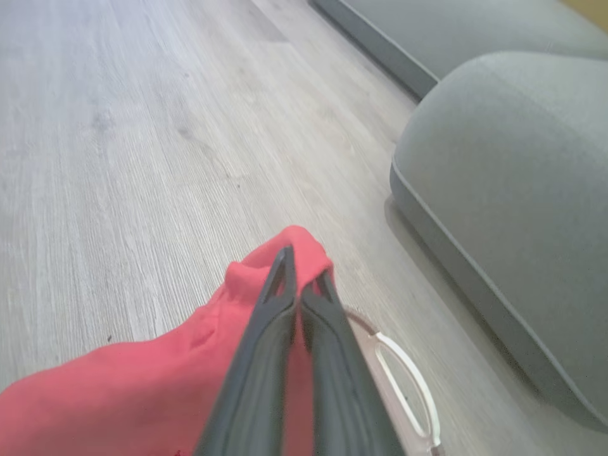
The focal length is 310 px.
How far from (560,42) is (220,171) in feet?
2.915

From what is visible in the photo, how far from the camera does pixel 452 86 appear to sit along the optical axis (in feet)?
1.629

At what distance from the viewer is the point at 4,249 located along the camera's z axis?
0.463 m

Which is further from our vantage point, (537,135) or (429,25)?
(429,25)

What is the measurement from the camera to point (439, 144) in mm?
520

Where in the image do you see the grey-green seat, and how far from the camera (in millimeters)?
(569, 190), 378 millimeters

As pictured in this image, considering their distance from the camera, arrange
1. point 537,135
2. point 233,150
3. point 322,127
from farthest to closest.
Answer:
1. point 322,127
2. point 233,150
3. point 537,135

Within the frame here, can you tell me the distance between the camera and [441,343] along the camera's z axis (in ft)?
1.806

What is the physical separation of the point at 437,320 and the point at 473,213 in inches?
8.45

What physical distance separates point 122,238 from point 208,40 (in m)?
0.816

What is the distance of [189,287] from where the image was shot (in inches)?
19.71

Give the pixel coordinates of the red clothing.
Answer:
[158, 393]

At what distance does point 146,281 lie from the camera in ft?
1.609

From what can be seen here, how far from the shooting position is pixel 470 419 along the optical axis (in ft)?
1.587

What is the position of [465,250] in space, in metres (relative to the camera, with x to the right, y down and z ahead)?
(0.272, 0.038, 0.520)

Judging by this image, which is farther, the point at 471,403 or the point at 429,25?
the point at 429,25

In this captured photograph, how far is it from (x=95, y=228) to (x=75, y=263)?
0.226 feet

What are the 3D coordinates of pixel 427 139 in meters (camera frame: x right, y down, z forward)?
(0.218, -0.158, 0.538)

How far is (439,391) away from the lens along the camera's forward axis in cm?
49.7
